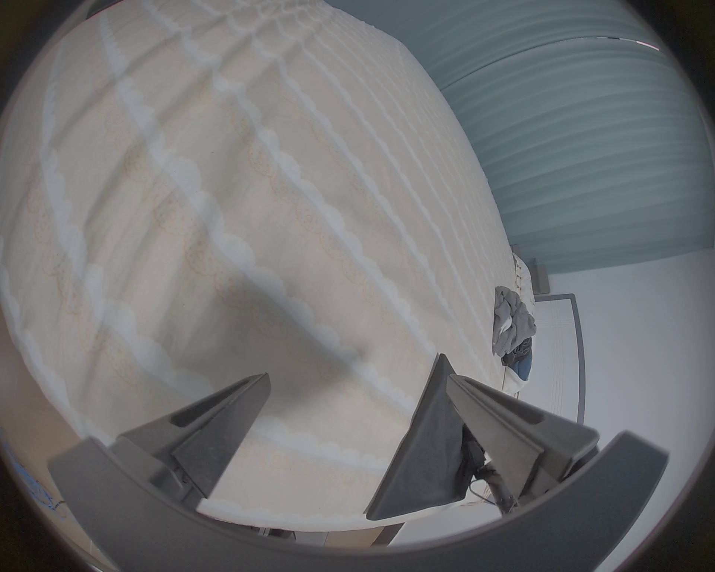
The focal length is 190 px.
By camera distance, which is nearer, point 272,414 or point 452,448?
point 272,414

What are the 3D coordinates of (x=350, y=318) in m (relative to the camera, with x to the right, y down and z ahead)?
(-0.005, 0.027, 0.159)

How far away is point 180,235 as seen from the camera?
83 millimetres

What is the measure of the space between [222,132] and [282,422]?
208 mm

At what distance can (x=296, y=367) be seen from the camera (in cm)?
12.3

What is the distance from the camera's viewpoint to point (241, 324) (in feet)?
0.340

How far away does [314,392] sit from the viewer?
0.129m

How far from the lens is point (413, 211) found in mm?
245

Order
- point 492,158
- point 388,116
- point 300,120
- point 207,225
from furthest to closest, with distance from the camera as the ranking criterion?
1. point 492,158
2. point 388,116
3. point 300,120
4. point 207,225

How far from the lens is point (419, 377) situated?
0.217 meters

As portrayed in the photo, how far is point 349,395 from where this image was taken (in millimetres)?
149

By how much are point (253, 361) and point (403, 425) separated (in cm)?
18.6

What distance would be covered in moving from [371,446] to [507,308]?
58.5 cm

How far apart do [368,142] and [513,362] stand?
83.9 cm

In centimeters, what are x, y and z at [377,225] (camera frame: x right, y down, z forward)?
(2.1, -6.3, 19.3)

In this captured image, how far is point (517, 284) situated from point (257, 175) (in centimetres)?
139.0

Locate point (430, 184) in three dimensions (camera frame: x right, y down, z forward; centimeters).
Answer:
(12.8, -17.6, 29.9)

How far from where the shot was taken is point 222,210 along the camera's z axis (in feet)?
0.330

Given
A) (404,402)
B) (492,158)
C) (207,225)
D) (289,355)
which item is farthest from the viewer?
(492,158)

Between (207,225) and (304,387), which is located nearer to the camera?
(207,225)

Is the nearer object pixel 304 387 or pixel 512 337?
pixel 304 387

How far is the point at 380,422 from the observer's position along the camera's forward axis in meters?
0.167

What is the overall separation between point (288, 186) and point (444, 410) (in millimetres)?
326
